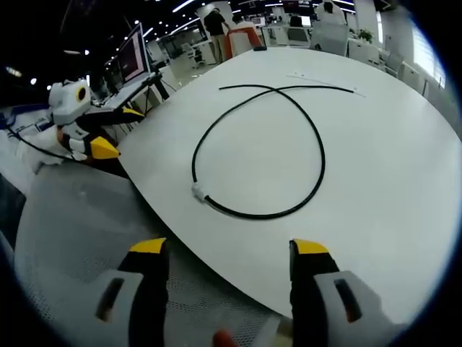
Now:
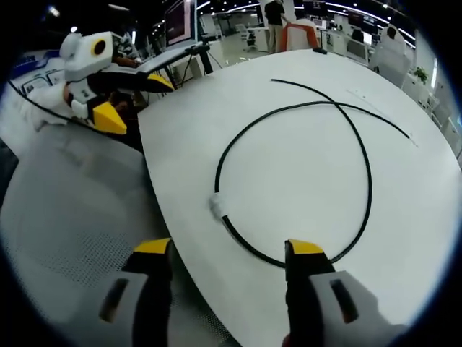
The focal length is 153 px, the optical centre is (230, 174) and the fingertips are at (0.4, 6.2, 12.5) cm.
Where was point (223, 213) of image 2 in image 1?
[204, 194]
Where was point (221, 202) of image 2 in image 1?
[201, 187]
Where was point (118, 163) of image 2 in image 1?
[111, 189]
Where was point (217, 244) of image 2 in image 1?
[207, 219]
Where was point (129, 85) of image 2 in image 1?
[110, 121]
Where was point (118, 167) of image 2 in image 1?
[112, 192]
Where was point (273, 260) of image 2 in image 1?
[259, 216]
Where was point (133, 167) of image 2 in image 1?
[125, 192]
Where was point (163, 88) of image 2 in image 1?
[136, 118]
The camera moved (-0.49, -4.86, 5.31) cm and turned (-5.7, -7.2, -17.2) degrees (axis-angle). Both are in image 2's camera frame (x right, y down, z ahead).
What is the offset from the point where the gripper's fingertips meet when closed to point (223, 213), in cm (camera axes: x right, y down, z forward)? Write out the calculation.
Match in image 1: (204, 194)
Lens distortion: small
With the camera's turn undone = (204, 194) rotated by (5.7, 7.2, 17.2) degrees = (221, 173)
Shift in y = 173 - 213 = -40 px
Pixels from centre = 173 - 174 = -1 px
Depth = (focal length × move down - pixels from centre × move ahead) / shift = (153 × (-4.86) - (-1) × 5.31) / (-40) = (-743.58 - (-5.31)) / (-40) = -738.27 / (-40) = 18.5 cm
Right of the camera = (x - centre x) × depth / focal length = (223 - 230) × 18.5 / 153 = -0.8 cm
Down from the camera = (y - centre y) × depth / focal length = (213 - 174) × 18.5 / 153 = 4.7 cm
From the fingertips = (right, down, depth) - fingertips = (-0.8, 4.7, 18.5) - (0.4, 6.2, 12.5) = (-1.2, -1.5, 6.0) cm
Between the fingers? no
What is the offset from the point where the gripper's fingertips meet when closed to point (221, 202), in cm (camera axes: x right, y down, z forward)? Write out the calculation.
Match in image 1: (201, 187)
Lens distortion: small
With the camera's turn undone = (201, 187) rotated by (5.7, 7.2, 17.2) degrees = (220, 166)
Shift in y = 166 - 202 = -36 px
Pixels from centre = 166 - 174 = -8 px
Depth = (focal length × move down - pixels from centre × move ahead) / shift = (153 × (-4.86) - (-8) × 5.31) / (-36) = (-743.58 - (-42.48)) / (-36) = -701.1 / (-36) = 19.5 cm
Right of the camera = (x - centre x) × depth / focal length = (221 - 230) × 19.5 / 153 = -1.1 cm
Down from the camera = (y - centre y) × depth / focal length = (202 - 174) × 19.5 / 153 = 3.6 cm
From the fingertips = (right, down, depth) - fingertips = (-1.1, 3.6, 19.5) - (0.4, 6.2, 12.5) = (-1.5, -2.6, 7.0) cm
Between the fingers? no
